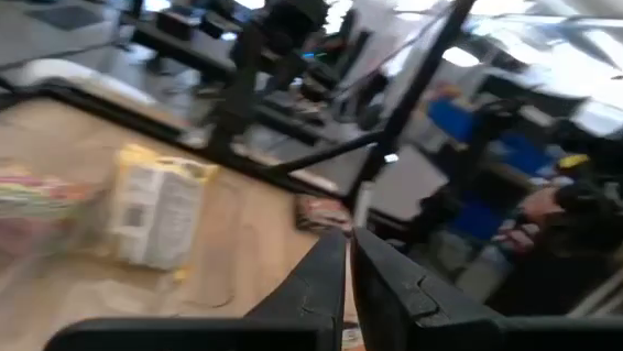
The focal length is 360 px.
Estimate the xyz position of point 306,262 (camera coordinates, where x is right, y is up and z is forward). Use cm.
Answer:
(-0.1, -1.9, 7.6)

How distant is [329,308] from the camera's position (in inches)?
2.29

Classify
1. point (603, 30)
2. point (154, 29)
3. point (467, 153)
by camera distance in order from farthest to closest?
point (603, 30), point (154, 29), point (467, 153)

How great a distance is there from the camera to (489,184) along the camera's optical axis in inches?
107.61

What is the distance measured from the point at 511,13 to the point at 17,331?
4825mm

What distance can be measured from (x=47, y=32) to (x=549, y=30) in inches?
192.64

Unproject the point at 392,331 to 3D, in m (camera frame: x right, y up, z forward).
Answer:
(0.015, -0.028, 0.064)

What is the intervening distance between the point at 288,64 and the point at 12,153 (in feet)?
1.480

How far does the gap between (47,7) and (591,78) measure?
5583 mm

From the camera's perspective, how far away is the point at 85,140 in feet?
2.162

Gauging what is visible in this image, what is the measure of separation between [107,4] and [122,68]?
1.811m

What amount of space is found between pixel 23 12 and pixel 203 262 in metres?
3.774

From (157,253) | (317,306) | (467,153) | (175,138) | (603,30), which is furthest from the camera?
(603,30)

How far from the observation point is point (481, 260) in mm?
3425

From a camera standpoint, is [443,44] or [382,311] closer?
[382,311]

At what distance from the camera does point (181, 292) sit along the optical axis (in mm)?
465

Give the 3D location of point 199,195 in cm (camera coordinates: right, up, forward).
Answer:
(-15.2, -2.7, 48.8)

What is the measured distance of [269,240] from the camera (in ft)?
2.184

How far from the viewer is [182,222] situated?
47.1 cm

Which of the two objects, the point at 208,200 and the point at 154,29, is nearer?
the point at 208,200

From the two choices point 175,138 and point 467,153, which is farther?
point 467,153

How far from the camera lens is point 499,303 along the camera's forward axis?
272.2cm

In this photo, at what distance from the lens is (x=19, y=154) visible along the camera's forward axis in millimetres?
545
